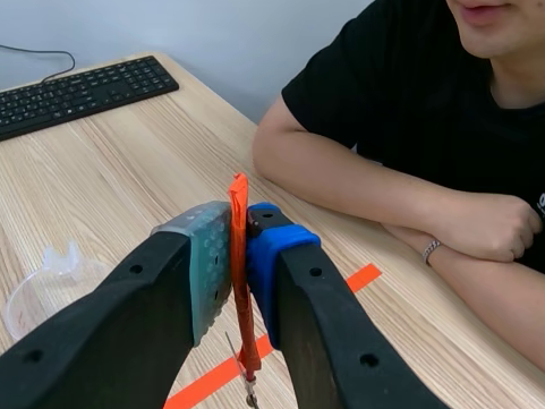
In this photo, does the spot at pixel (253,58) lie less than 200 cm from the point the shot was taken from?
yes

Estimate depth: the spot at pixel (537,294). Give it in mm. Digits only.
447

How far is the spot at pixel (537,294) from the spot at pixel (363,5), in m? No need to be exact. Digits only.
0.61

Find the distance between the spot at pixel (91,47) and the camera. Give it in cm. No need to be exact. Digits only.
91

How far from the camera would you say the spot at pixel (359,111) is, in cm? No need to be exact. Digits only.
56

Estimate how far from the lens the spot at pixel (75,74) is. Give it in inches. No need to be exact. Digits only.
31

